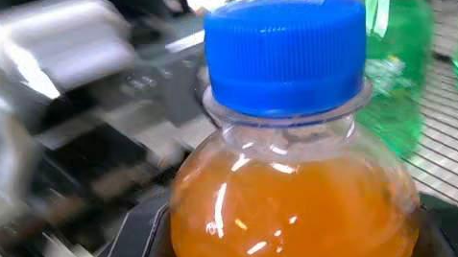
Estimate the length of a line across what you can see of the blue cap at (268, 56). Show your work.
True size ≈ 2.7 cm
Endpoints: (206, 60), (365, 50)
Size in the image = √((365 - 206)² + (60 - 50)²) = 159 px
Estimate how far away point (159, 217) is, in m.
0.078
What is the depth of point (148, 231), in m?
0.074
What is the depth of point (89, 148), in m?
0.148
